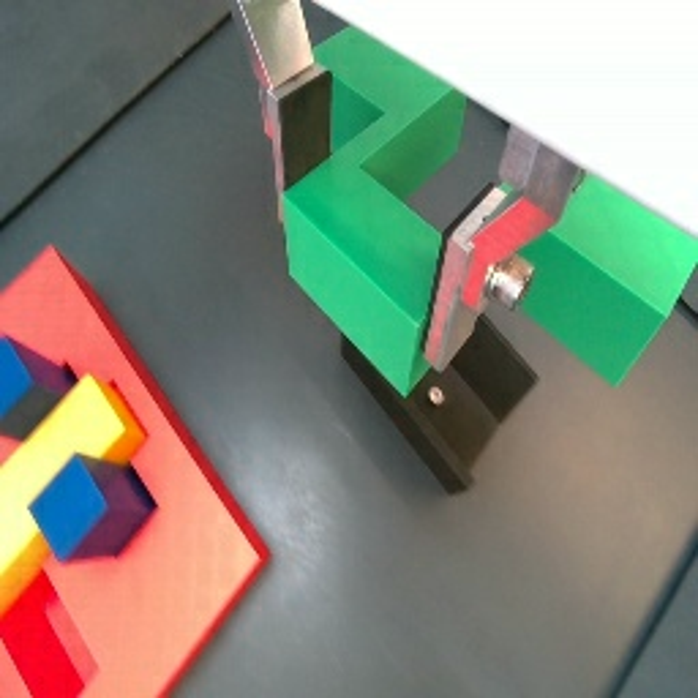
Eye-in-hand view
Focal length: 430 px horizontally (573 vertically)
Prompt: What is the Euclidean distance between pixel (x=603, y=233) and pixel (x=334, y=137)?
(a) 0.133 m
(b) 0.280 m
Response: (a)

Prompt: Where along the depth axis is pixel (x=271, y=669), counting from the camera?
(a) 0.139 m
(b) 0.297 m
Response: (b)

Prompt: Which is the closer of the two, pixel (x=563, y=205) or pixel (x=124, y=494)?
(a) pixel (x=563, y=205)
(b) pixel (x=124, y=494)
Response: (a)

